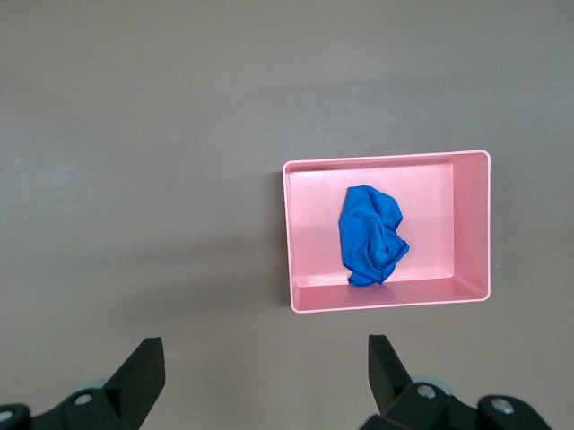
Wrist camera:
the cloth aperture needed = 0.10 meters.
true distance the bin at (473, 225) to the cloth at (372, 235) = 0.16 meters.
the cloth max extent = 0.17 meters.
